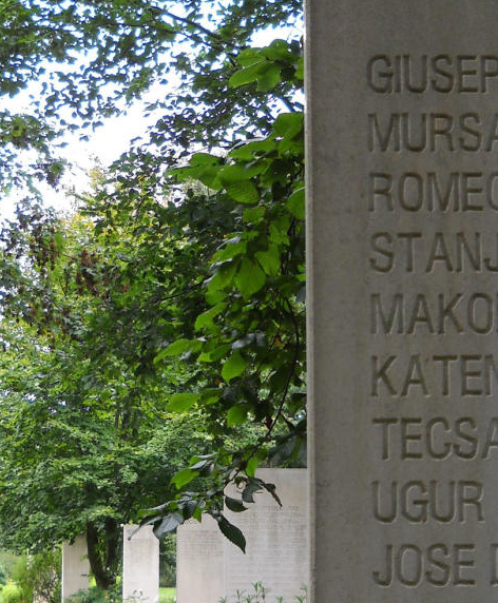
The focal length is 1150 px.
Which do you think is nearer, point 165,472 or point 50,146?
point 50,146

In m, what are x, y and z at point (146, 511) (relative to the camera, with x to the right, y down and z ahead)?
(-0.35, 0.71, 3.90)

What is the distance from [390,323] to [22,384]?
22718 mm

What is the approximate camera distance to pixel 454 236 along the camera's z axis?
2.38 m

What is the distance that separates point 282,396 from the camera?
4118 millimetres

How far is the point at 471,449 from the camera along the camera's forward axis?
233cm

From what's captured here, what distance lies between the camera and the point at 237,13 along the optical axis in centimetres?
1050

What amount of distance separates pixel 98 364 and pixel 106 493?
1497 centimetres

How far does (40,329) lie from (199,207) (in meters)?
8.35

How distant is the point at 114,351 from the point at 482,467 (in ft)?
29.0

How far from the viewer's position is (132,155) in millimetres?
11049

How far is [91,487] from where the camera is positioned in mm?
25879

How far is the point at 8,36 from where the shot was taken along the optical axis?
1102 centimetres

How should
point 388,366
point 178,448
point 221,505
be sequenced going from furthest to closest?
point 178,448
point 221,505
point 388,366

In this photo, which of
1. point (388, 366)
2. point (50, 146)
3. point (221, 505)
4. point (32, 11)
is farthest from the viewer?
point (50, 146)

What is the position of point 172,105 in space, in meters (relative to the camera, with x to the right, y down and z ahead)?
(-0.74, -1.90, 11.18)

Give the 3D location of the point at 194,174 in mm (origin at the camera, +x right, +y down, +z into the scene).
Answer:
(-189, -442, 3999)

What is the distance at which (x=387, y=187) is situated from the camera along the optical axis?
93.7 inches

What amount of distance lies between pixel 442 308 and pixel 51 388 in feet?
57.0

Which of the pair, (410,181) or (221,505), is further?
(221,505)

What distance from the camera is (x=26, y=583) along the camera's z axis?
3498cm

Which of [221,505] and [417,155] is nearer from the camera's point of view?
[417,155]

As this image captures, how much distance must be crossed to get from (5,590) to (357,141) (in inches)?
1518
